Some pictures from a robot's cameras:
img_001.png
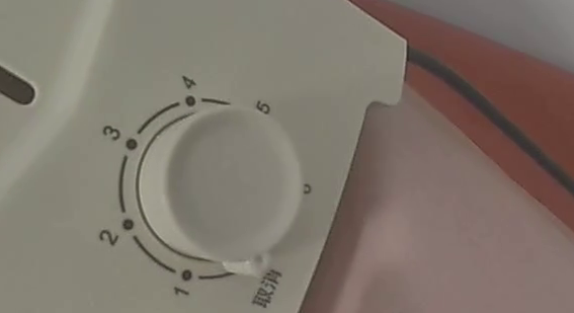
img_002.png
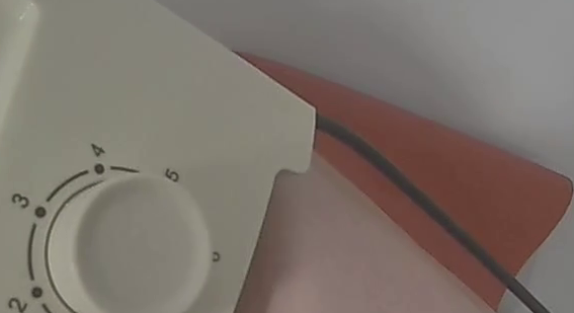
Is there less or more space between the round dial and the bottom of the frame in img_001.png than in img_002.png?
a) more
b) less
a) more
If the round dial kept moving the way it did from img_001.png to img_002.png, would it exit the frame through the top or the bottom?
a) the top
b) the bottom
b) the bottom
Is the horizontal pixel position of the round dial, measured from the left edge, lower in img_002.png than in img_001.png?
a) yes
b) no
a) yes
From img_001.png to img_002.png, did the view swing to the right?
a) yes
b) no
a) yes
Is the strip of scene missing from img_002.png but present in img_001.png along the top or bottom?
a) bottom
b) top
a) bottom
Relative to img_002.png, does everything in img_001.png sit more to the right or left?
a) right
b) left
a) right
